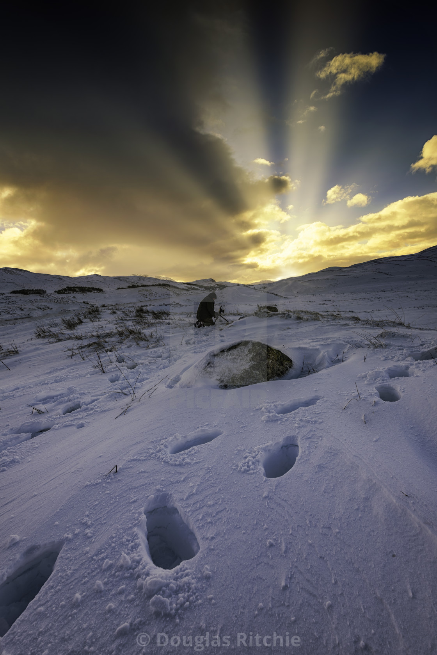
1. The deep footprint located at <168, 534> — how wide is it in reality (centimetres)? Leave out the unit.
21.5
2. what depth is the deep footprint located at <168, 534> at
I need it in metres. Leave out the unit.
1.358
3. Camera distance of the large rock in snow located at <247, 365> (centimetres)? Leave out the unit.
260.2
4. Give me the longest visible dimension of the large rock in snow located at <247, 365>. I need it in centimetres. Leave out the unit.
85.6
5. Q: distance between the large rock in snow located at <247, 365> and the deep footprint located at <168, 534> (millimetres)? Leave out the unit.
1511
